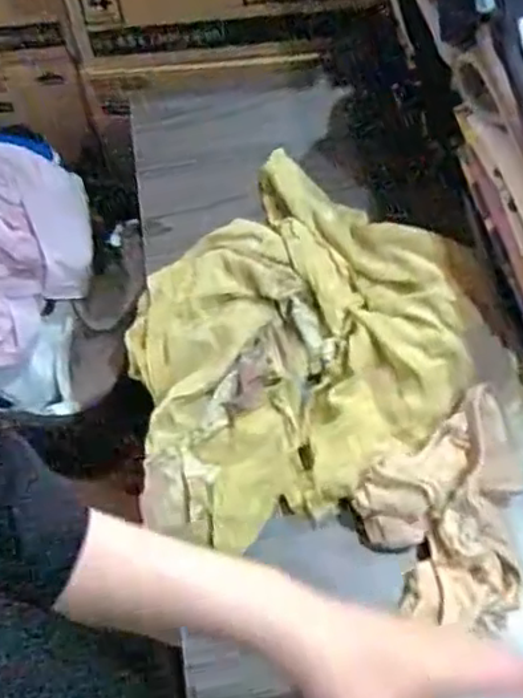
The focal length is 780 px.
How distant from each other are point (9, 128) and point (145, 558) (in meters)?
0.82

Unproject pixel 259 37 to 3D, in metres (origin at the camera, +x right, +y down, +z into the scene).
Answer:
(-0.002, -0.386, 0.937)

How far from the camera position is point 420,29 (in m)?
0.79

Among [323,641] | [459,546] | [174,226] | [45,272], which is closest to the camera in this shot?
[323,641]

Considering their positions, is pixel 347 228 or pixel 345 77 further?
pixel 345 77

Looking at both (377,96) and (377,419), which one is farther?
(377,96)

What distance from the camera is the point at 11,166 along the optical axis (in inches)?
40.00

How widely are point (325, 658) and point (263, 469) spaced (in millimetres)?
253

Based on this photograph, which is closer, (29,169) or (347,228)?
(347,228)

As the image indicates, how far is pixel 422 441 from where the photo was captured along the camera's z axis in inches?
25.10

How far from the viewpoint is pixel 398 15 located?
793 mm

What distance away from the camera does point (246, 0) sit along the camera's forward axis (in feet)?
2.95

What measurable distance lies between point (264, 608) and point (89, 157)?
856mm

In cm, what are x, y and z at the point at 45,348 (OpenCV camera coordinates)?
(-30.6, -0.3, 111.0)

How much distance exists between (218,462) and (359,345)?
0.15 meters

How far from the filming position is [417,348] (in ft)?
2.14

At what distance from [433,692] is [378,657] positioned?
1.26 inches

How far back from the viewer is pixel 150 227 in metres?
0.79

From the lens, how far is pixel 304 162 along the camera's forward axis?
0.83 m

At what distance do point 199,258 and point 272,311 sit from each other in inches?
3.80

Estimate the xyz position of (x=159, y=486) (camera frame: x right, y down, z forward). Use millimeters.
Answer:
(-84, 111, 654)

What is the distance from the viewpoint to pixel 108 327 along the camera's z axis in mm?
1056

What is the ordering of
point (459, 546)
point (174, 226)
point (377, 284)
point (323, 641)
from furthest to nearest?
point (174, 226) → point (377, 284) → point (459, 546) → point (323, 641)
